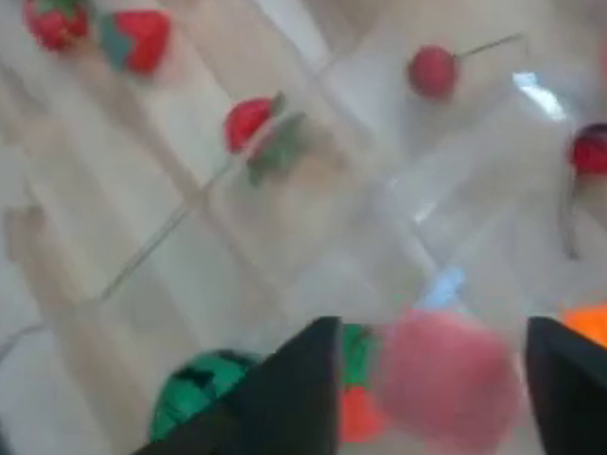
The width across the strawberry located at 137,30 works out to four centimetres.
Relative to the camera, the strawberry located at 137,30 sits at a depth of thirty-two centimetres.
